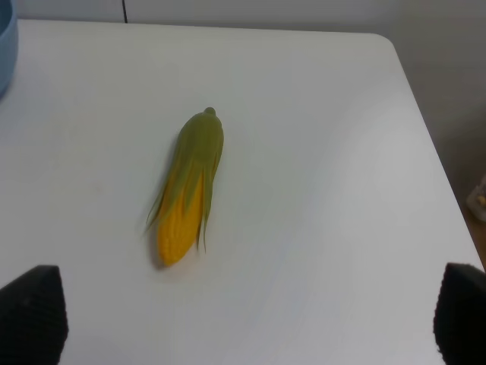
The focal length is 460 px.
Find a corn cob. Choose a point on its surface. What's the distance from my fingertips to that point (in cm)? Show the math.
Where the fingertips would meet: at (259, 302), depth ≈ 12.0 cm
Corn cob: at (190, 186), depth ≈ 42.8 cm
Forward = object depth - fingertip depth = 42.8 - 12.0 = 30.8 cm
Right of the fingertips ≈ -5.2 cm
Down from the fingertips ≈ -2.9 cm
Distance = √(forward² + right² + down²) = √(30.8² + (-5.2)² + (-2.9)²) = 31.4 cm
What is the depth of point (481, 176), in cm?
108.9
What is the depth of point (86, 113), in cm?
53.2
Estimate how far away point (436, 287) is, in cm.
42.3
